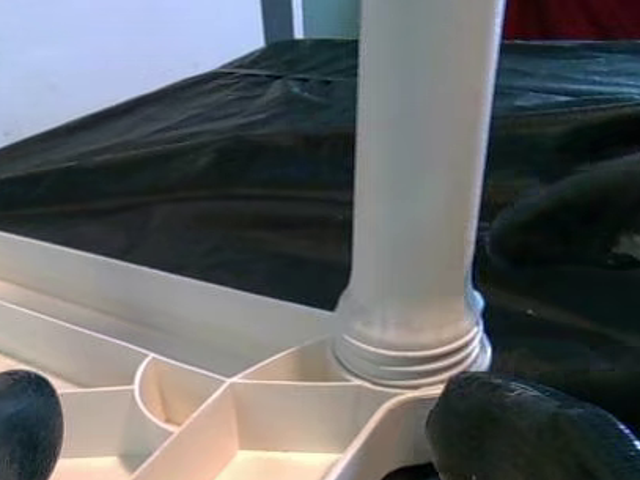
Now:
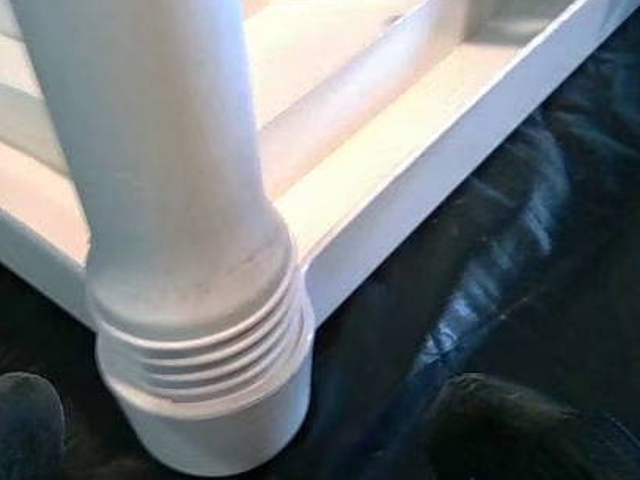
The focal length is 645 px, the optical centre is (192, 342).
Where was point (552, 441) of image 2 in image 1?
on the gripper
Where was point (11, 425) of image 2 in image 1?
on the gripper
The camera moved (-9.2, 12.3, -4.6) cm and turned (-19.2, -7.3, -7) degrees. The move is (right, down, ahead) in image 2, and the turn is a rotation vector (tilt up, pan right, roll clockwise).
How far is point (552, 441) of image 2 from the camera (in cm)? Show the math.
In image 1: it moves with the camera, so can't triangulate
Depth ≈ 7.2 cm
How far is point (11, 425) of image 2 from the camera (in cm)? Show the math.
In image 1: it moves with the camera, so can't triangulate
Depth ≈ 8.3 cm
